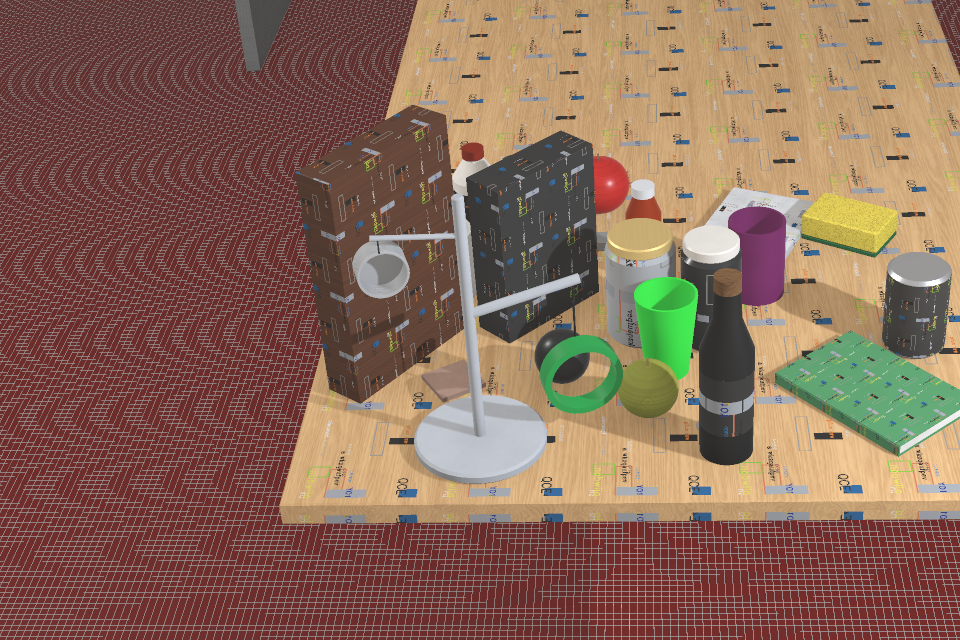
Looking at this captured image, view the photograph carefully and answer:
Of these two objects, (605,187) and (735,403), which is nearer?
(735,403)

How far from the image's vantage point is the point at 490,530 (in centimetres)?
301.1

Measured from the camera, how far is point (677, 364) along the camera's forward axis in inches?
75.98

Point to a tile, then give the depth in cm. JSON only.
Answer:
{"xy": [450, 381], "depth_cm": 196.9}

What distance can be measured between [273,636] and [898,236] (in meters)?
1.305

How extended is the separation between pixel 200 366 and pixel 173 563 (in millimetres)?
633

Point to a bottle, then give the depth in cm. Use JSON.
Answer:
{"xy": [726, 376], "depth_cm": 174.0}

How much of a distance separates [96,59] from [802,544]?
292.5 centimetres

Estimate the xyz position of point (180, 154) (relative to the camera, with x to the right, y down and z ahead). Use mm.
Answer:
(-806, -445, 4371)

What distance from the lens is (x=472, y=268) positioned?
211.0 centimetres

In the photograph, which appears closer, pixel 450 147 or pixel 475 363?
pixel 475 363

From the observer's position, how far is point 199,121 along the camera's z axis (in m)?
4.529

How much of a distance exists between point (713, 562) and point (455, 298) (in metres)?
1.070

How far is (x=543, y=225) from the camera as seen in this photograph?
1.994 metres

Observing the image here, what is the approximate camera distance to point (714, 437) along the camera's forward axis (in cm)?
179.1

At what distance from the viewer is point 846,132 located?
2.430m

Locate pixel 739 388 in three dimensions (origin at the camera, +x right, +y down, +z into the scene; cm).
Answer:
(27.9, 7.4, 175.0)

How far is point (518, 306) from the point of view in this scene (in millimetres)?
2020

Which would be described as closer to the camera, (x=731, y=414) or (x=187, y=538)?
(x=731, y=414)
